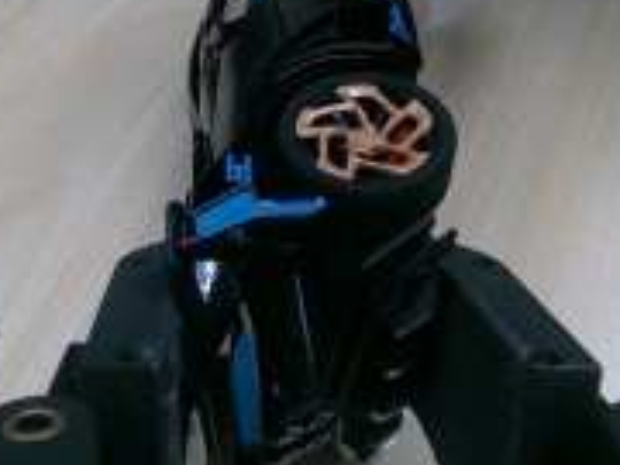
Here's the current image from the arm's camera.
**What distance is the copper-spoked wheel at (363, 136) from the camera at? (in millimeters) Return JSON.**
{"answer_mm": 77}

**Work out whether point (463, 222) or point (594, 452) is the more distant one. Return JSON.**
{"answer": "point (463, 222)"}

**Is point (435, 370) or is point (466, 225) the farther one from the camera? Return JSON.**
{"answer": "point (466, 225)"}

